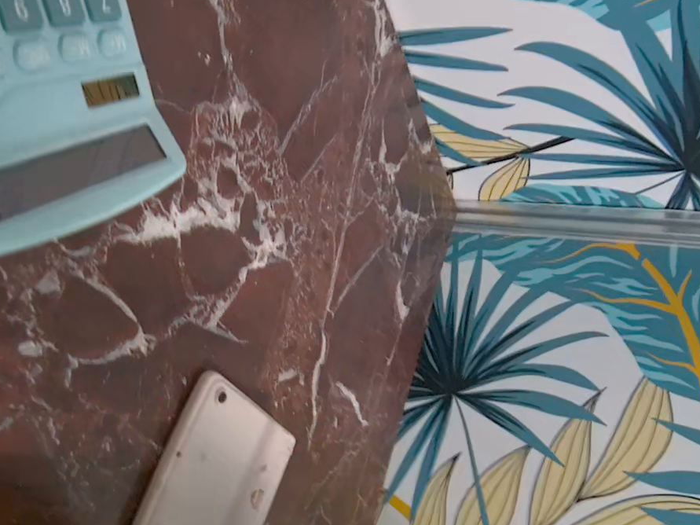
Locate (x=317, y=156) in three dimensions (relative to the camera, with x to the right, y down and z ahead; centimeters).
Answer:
(-3.3, -8.3, 46.8)

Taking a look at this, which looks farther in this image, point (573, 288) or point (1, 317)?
point (573, 288)

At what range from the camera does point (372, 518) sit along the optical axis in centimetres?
73.0

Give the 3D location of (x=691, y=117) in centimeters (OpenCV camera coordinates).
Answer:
(34.9, -13.7, 67.6)

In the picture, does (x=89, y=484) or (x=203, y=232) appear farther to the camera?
(x=203, y=232)

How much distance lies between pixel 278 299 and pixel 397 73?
284 millimetres

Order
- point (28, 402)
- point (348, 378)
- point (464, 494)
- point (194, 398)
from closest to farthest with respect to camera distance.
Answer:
point (28, 402) → point (194, 398) → point (348, 378) → point (464, 494)

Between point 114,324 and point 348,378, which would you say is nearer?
point 114,324

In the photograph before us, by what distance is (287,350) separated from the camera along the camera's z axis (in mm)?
461

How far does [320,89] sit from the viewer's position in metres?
0.462

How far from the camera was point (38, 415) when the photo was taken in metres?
0.237

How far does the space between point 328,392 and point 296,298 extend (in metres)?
0.130

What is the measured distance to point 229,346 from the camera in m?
0.382

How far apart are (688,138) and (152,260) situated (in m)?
0.640

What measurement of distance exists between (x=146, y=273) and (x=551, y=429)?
0.656m

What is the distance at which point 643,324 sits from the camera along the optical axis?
0.807 metres

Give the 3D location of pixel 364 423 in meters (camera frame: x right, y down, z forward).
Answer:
(0.012, 0.187, 0.652)

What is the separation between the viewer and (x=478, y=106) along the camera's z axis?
0.722 meters

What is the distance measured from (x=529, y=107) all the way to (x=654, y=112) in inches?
4.81

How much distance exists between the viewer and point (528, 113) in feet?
2.361

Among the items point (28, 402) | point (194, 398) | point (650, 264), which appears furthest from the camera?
point (650, 264)

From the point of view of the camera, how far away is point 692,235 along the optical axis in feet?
2.662

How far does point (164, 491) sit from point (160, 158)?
197mm
